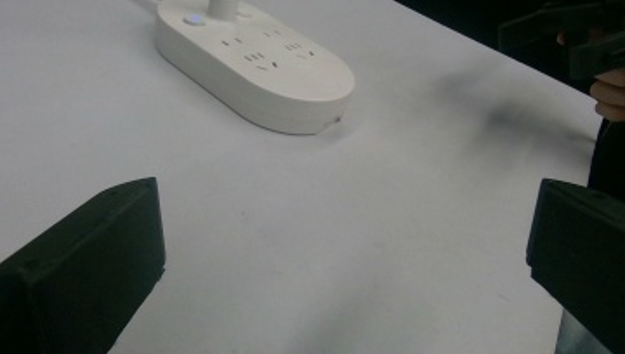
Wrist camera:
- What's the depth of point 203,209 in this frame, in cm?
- Maybe 19.8 centimeters.
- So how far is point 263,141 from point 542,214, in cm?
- ~19.2 centimeters
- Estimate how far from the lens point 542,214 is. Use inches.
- I'd estimate 3.2 inches.
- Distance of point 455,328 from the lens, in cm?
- Depth: 18.9 centimeters.
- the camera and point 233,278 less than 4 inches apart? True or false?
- false
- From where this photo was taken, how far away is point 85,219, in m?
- I'd estimate 0.066 meters.
